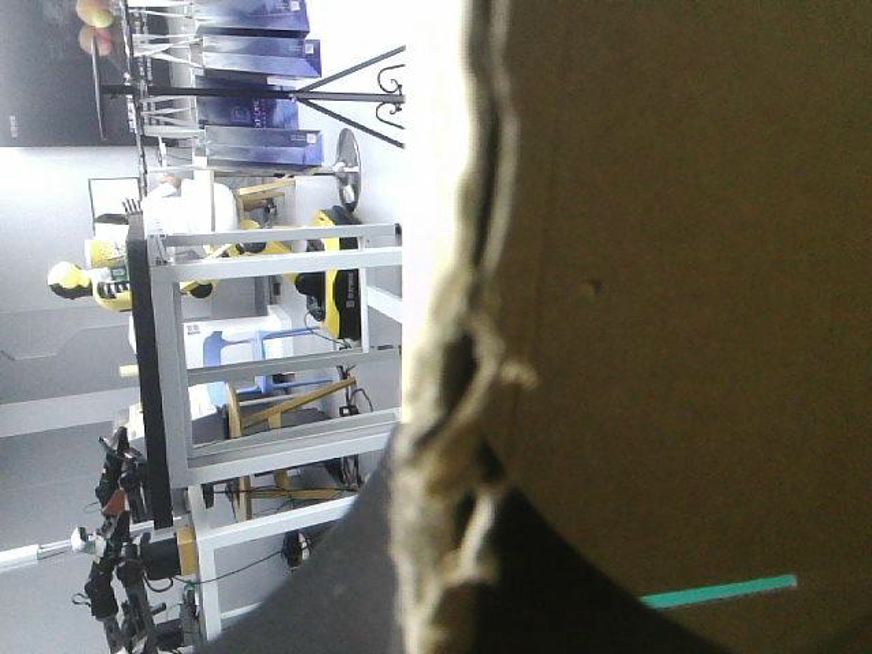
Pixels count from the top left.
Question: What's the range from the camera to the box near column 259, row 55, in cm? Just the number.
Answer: 207.0

